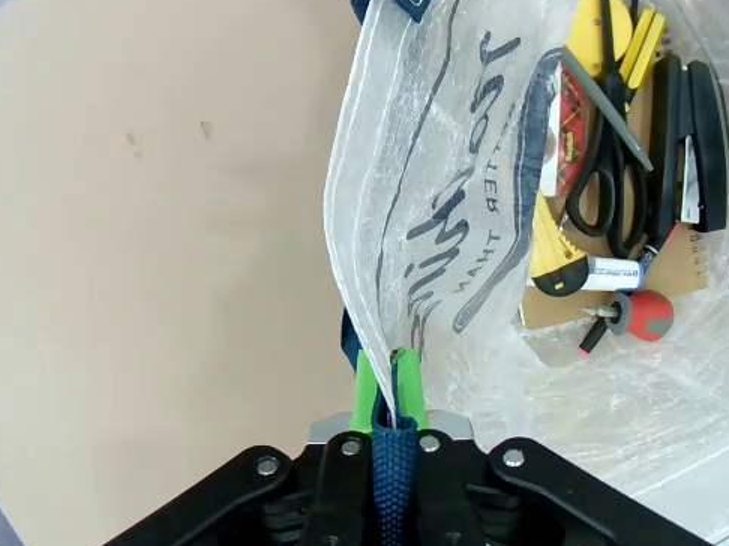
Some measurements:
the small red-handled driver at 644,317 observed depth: 319 millimeters
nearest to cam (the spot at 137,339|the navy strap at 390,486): The navy strap at 390,486
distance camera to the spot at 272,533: 104 millimeters
